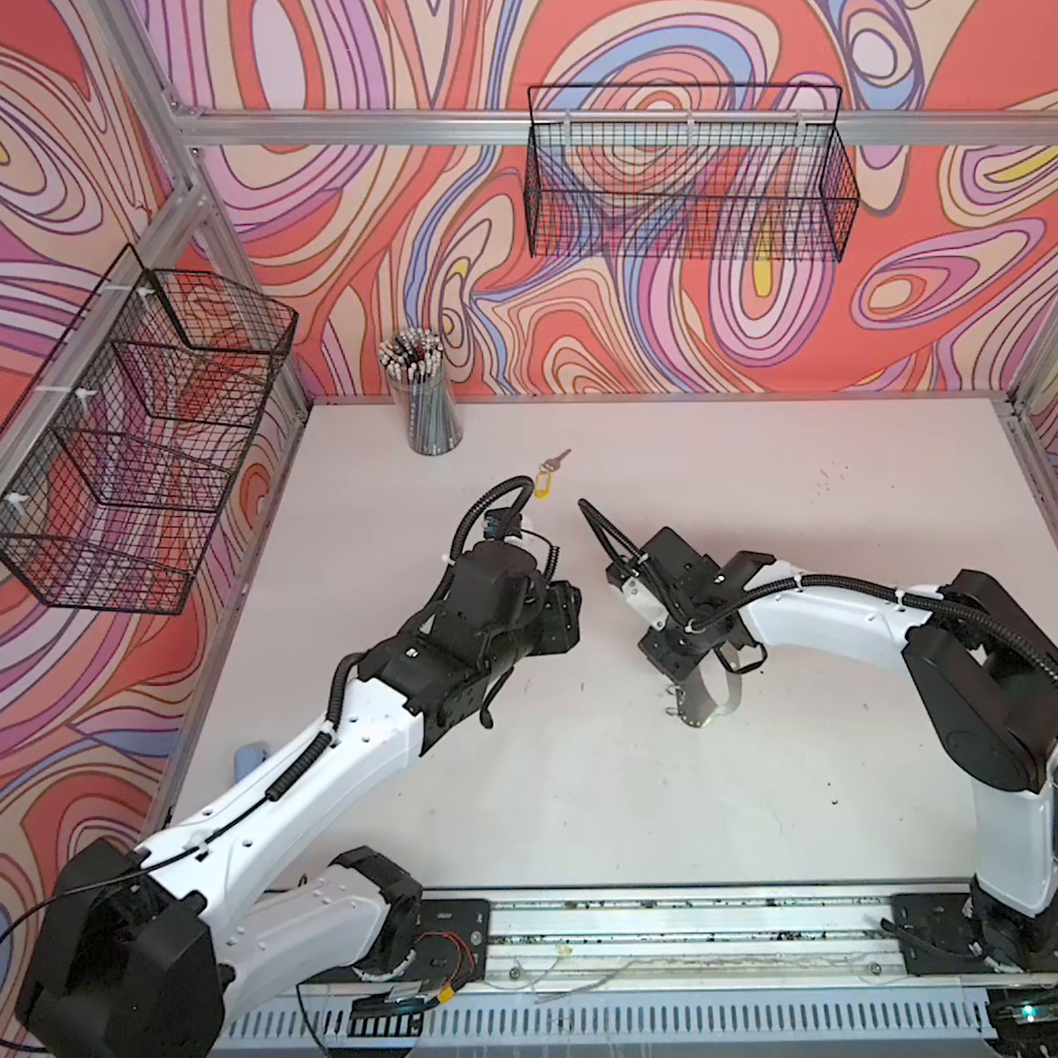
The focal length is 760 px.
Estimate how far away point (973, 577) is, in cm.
54.8
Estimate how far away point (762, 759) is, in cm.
87.2
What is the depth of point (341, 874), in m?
0.635
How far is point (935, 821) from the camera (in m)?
0.824
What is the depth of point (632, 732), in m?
0.889
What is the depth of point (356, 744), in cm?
51.1
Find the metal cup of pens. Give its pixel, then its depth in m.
(416, 362), 1.036 m
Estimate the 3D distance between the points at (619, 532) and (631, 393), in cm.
56.1
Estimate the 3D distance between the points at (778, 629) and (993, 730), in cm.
19.4
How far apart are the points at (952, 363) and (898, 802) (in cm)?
72.9
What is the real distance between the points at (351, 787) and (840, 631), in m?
0.374
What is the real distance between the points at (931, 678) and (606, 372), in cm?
83.8
